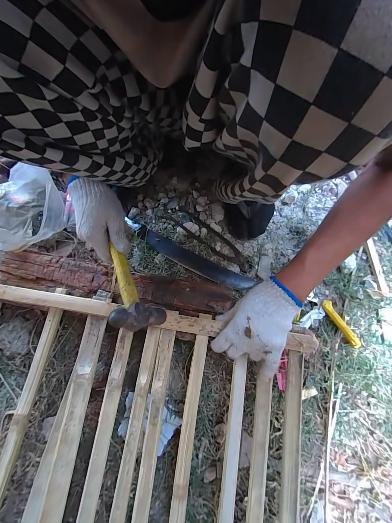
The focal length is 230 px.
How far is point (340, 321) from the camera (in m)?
0.44
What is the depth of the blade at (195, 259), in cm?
50.0
